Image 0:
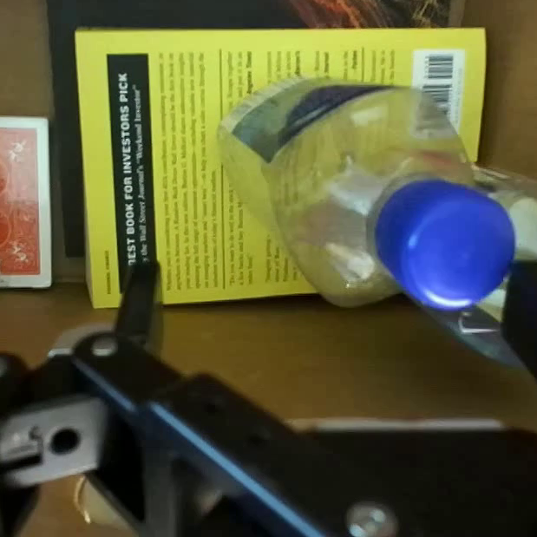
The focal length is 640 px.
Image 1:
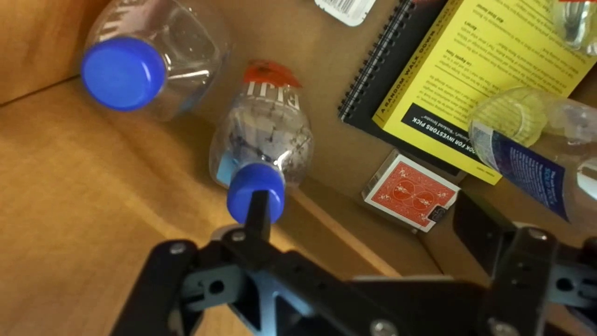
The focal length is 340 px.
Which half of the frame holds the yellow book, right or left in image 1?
right
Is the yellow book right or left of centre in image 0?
left
